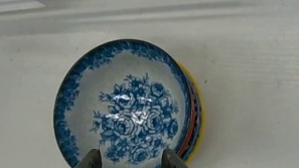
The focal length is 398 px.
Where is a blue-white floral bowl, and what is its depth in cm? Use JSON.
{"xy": [126, 112], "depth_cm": 35.2}
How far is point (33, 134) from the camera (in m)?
0.467
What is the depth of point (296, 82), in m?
0.356
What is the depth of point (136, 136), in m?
0.346
